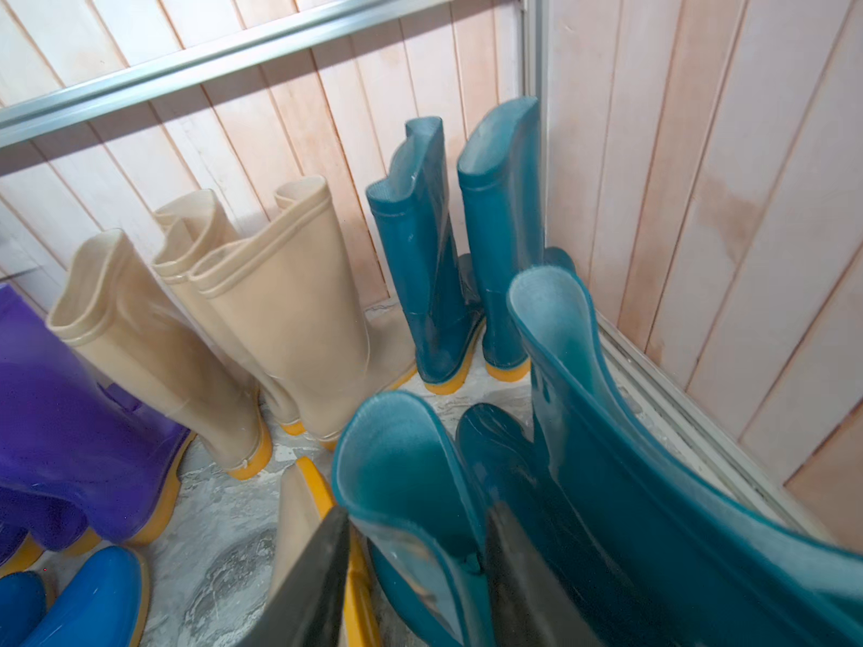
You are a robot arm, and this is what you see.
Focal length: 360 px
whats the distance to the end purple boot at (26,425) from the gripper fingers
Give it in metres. 0.393 metres
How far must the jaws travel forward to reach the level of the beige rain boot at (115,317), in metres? 0.191 metres
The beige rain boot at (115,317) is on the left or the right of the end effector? left
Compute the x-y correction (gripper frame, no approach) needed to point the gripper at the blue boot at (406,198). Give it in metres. 0.013 metres to the left, 0.040 metres up
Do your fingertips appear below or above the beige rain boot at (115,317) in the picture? below
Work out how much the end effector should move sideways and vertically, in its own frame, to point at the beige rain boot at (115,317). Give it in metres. 0.242 metres to the left, 0.039 metres down
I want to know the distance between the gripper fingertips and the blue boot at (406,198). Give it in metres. 0.233 metres
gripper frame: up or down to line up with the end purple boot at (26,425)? down
